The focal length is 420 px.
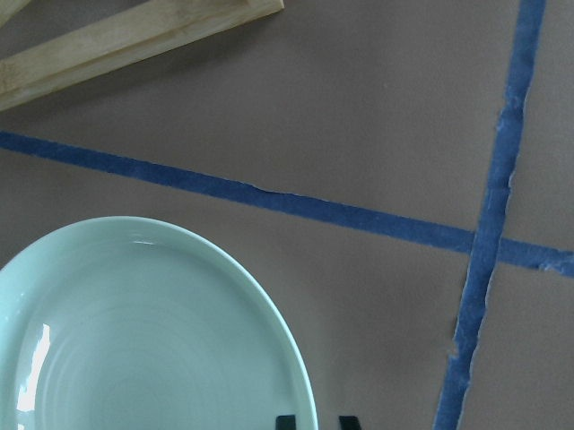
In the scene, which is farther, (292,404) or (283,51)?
(283,51)

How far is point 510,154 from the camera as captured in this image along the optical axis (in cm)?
17.4

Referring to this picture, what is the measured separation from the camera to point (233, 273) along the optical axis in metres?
0.185

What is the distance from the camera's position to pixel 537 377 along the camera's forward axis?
16.3cm

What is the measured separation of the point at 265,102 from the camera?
0.203 metres

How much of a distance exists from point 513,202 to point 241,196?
0.119 m

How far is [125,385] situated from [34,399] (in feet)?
0.172

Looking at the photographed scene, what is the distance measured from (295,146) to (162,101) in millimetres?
76

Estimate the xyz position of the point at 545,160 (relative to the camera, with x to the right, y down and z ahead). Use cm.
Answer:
(10.6, -2.3, 17.1)

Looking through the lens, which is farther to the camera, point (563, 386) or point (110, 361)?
point (110, 361)

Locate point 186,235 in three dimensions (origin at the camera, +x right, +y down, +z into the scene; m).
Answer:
(-0.046, 0.008, 0.188)

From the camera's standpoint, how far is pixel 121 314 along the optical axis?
0.204 meters

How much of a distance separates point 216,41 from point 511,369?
201mm

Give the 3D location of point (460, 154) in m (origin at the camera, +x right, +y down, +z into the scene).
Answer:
(0.074, -0.027, 0.179)

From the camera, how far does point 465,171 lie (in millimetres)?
178

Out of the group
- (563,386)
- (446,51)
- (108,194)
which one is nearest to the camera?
(563,386)

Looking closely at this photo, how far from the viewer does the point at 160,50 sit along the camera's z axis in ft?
0.709

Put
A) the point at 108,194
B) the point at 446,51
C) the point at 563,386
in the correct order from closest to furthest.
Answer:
the point at 563,386
the point at 446,51
the point at 108,194

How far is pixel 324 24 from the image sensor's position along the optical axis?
0.656 ft

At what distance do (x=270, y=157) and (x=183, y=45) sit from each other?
78mm

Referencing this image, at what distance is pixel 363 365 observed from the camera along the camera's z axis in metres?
0.179

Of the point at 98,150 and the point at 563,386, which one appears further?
the point at 98,150

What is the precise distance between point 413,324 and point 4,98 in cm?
24.1
